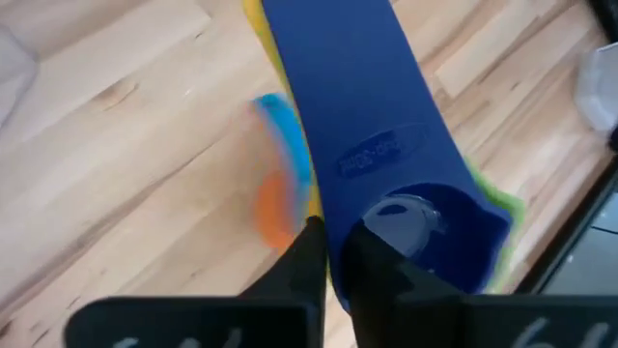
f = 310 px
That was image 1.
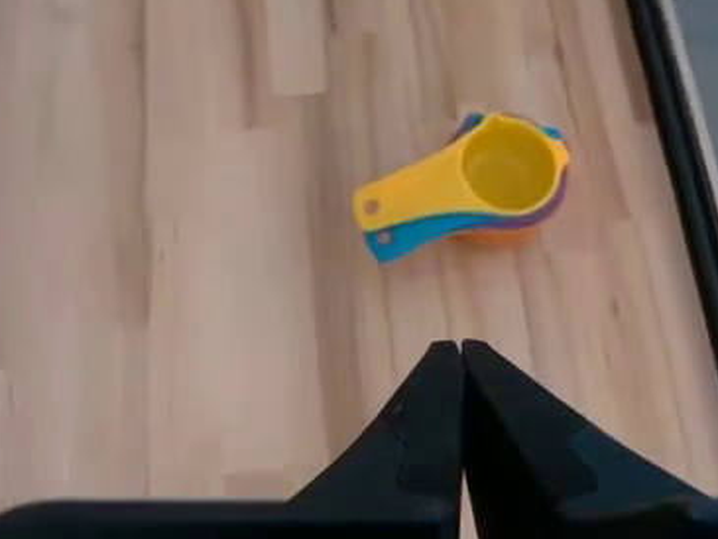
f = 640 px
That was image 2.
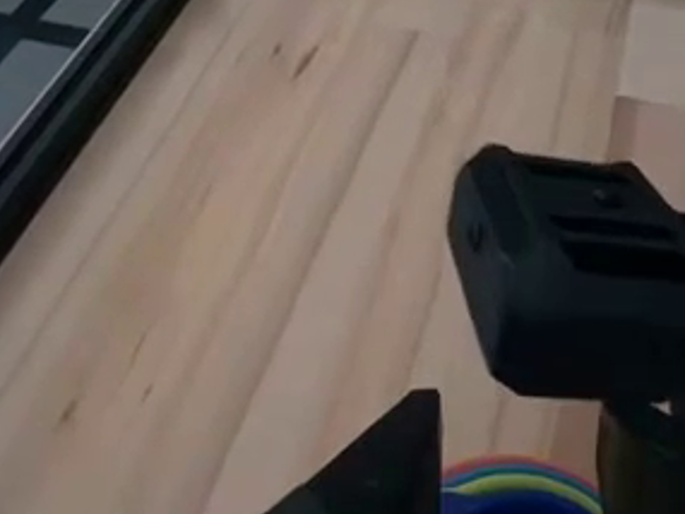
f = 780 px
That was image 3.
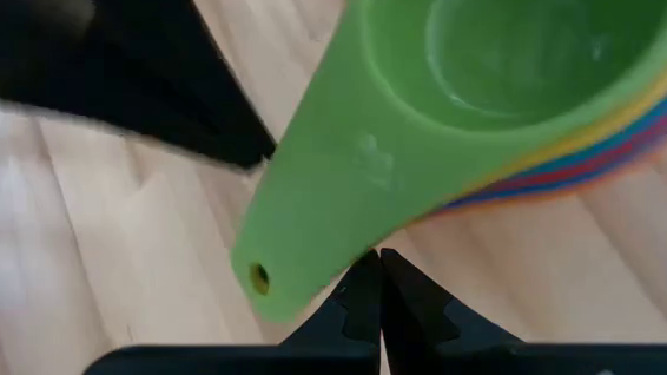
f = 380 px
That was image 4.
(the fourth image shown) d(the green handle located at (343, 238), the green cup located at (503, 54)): 57 mm
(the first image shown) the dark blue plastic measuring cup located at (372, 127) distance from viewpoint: 84 mm
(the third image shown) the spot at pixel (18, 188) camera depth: 374 mm
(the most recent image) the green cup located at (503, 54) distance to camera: 89 mm
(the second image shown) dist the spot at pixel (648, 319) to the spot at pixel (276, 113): 311 mm
